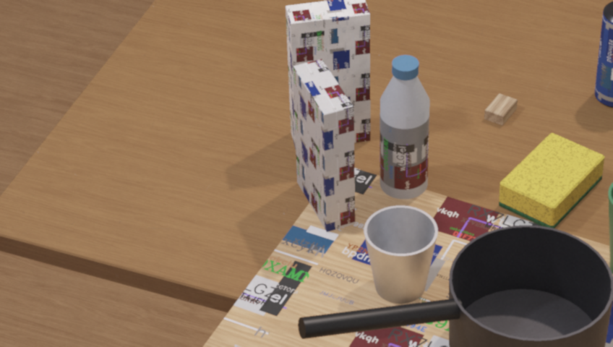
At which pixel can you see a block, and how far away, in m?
(500, 109), 2.111 m

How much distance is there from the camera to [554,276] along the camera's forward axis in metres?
1.87

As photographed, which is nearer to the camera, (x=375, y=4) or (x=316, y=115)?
(x=316, y=115)

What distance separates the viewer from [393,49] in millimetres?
2236

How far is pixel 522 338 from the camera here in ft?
5.61

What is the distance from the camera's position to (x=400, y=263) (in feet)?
6.01

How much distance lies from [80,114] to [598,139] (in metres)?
0.64

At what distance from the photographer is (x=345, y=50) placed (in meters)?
2.00

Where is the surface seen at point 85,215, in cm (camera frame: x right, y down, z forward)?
(-25.9, 5.0, 200.9)

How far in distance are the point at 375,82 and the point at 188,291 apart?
1.385 ft

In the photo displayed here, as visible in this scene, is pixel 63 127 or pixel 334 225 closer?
pixel 334 225

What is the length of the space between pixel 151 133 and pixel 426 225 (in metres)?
0.42

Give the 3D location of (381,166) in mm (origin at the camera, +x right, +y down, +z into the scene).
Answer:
(88, -8, 2008)

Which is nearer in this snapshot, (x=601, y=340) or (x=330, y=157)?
(x=601, y=340)

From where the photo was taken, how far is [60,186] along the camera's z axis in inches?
80.67

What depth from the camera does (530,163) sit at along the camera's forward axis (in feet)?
6.57

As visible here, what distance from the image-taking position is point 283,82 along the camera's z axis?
2190 millimetres

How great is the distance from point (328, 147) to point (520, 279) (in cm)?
25.6

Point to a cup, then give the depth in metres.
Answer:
(400, 251), 1.911 metres
